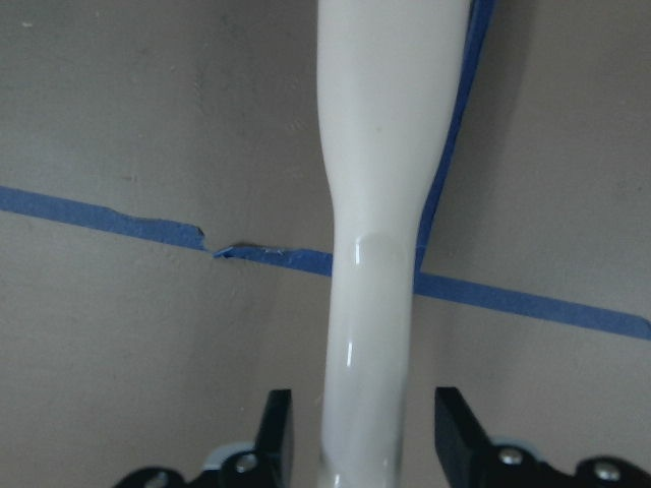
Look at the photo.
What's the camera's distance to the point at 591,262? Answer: I'd estimate 18.9 cm.
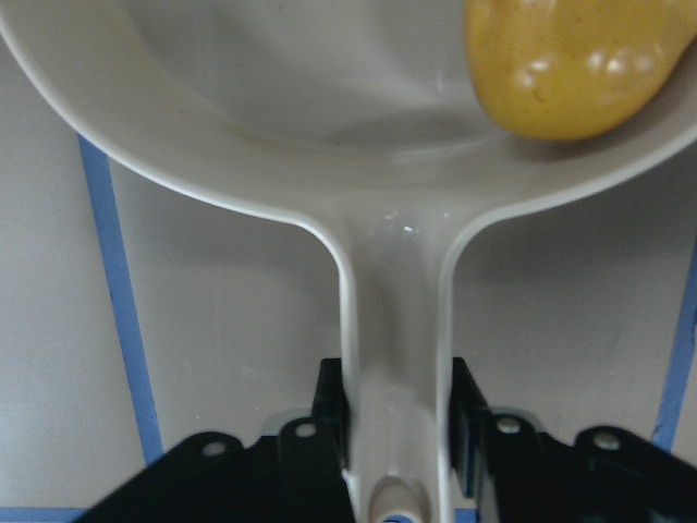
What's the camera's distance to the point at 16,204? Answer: I'd estimate 20.1 cm.
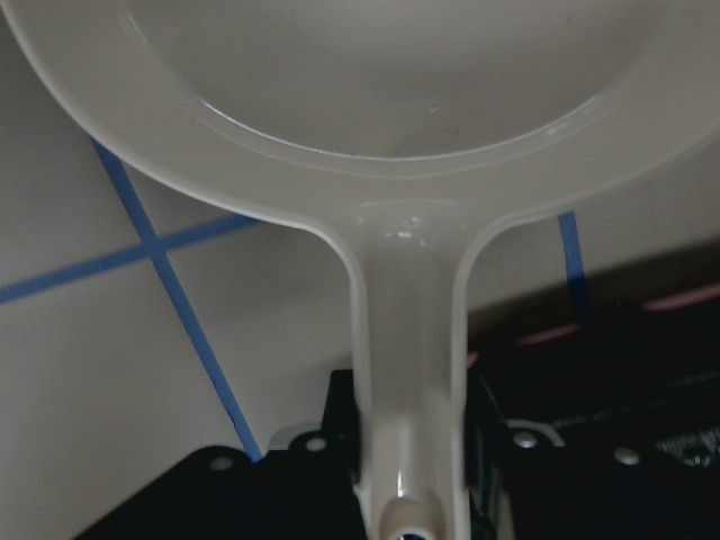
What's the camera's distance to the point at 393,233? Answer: I'd estimate 15.4 cm.
